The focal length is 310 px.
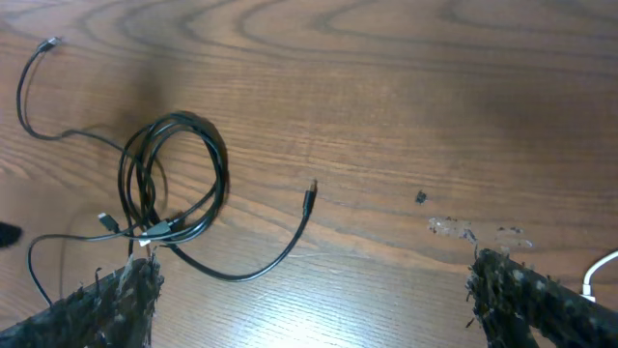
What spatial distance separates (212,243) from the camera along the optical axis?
1.145ft

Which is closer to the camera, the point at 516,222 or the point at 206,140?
the point at 516,222

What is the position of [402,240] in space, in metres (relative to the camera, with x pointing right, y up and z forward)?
(0.089, -0.063, 0.291)

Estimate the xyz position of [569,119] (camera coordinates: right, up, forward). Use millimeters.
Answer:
(227, 46, 268)

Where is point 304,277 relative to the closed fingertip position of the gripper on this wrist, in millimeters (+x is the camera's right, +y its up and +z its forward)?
(-1, -70, 217)

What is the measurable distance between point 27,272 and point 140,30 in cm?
37.0

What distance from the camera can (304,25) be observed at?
0.364 meters

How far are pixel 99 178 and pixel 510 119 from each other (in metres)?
0.484

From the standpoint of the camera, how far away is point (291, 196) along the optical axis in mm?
331

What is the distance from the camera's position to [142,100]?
419 mm

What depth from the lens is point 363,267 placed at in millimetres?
297

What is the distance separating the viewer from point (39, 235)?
0.432m

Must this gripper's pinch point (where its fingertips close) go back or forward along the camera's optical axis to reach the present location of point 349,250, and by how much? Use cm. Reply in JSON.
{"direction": "forward", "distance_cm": 20.9}

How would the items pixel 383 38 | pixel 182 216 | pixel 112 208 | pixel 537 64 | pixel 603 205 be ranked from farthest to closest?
pixel 112 208, pixel 182 216, pixel 383 38, pixel 537 64, pixel 603 205

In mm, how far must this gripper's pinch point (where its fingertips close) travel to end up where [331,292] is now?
223

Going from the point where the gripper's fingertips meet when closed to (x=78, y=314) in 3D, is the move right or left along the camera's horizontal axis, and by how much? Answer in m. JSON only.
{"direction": "left", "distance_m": 0.047}

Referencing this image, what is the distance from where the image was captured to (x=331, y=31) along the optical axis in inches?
13.88

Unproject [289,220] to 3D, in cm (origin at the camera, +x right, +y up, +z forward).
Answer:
(-1.7, -5.0, 32.7)

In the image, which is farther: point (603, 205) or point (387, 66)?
point (387, 66)

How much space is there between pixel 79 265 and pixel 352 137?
383 millimetres

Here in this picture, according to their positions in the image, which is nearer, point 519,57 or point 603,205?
point 603,205

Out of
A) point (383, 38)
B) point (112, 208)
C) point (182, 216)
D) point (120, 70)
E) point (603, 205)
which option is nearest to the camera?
point (603, 205)

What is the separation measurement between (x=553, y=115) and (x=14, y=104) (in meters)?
0.727

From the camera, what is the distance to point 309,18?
364 mm

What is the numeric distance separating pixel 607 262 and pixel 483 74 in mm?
184

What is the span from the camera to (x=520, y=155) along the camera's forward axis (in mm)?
274

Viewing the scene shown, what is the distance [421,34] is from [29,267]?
57.8 centimetres
